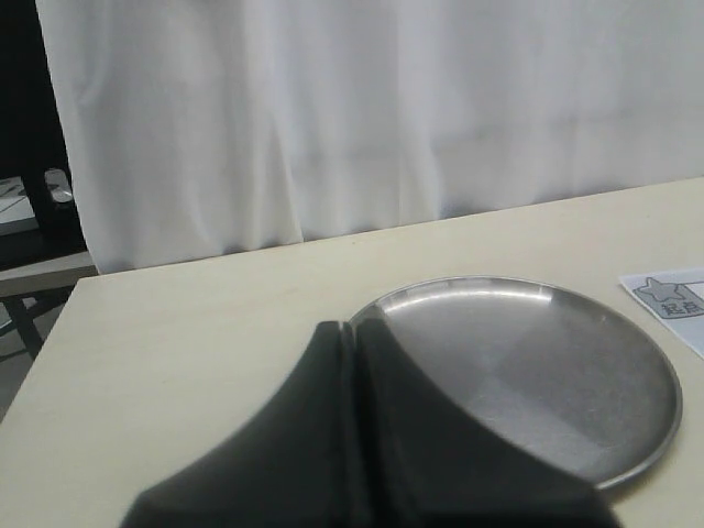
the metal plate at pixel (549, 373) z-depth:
0.415 meters
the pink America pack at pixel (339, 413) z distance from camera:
no pink America pack in view
